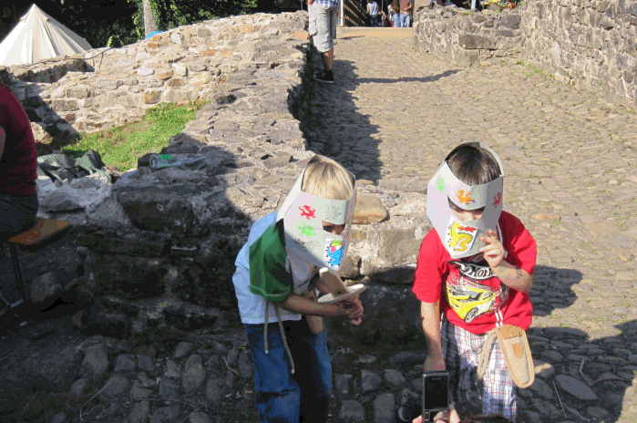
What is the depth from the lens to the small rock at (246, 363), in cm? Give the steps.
Edge pixels: (244, 350), (248, 377)
Real size parallel to the image plane ~ 14.8 cm
Size in pixels = sqrt((248 - 244)**2 + (377 - 350)**2) = 27 px
Focal length ~ 550 px
Distance = focal length * real size / size in pixels = 550 * 14.8 / 27 = 301.5 cm
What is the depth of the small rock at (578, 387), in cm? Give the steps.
Edge pixels: (555, 377), (597, 398)
Real size parallel to the image plane ~ 22.7 cm
Size in pixels = sqrt((597 - 555)**2 + (398 - 377)**2) = 47 px
Distance = focal length * real size / size in pixels = 550 * 22.7 / 47 = 265.6 cm
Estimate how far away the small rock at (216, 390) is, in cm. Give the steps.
Edge pixels: (215, 377), (215, 400)
Real size parallel to the image plane ~ 11.3 cm
Size in pixels = 400 - 377 = 23 px
Distance = focal length * real size / size in pixels = 550 * 11.3 / 23 = 270.2 cm
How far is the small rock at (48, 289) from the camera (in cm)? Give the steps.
Edge pixels: (32, 303), (60, 284)
Real size parallel to the image plane ~ 21.2 cm
Size in pixels = sqrt((60 - 32)**2 + (303 - 284)**2) = 34 px
Distance = focal length * real size / size in pixels = 550 * 21.2 / 34 = 342.9 cm
